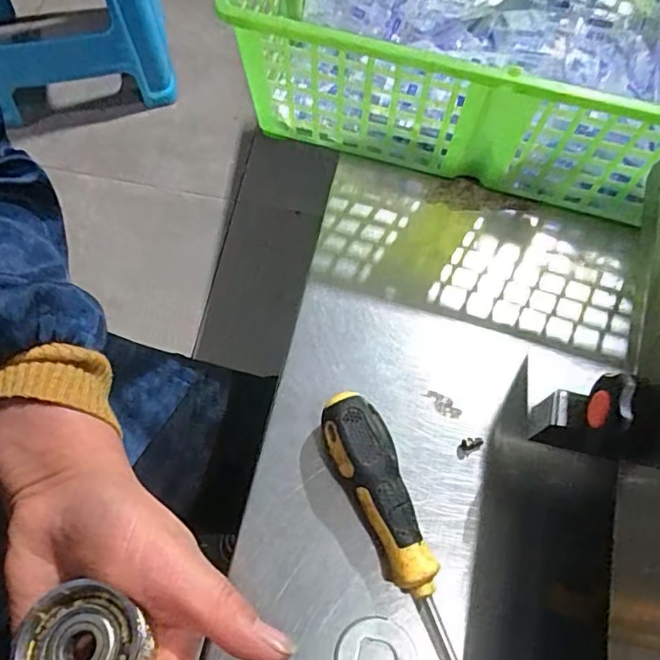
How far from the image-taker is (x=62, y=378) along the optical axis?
0.261 metres

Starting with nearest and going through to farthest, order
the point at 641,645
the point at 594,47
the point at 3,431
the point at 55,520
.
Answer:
the point at 55,520, the point at 3,431, the point at 641,645, the point at 594,47

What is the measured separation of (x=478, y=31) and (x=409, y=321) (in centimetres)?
22.9

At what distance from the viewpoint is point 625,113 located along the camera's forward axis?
323 mm

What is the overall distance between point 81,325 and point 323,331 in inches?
5.73

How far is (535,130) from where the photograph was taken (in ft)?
1.174

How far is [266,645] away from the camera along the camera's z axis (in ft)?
0.642

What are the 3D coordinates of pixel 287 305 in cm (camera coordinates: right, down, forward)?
(-8.6, -4.5, 114.3)

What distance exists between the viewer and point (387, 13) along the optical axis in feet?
1.460

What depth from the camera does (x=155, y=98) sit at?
4.301ft

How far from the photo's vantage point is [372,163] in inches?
16.90

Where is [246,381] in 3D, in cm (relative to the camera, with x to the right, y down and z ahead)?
(-8.3, 5.2, 55.5)

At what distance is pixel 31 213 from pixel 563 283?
0.327m

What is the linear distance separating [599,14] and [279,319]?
0.777 m

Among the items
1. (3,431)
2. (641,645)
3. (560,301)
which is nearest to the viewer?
(3,431)

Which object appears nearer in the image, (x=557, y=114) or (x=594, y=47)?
(x=557, y=114)

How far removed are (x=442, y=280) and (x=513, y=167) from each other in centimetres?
8.6

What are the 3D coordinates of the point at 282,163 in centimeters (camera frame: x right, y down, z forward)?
(-10.2, -34.3, 123.8)

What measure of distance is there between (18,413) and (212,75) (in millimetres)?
1392

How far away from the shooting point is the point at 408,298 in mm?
380

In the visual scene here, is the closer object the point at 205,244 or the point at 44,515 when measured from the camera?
the point at 44,515

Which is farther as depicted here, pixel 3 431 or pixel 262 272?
pixel 262 272

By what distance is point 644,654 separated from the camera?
0.295 metres
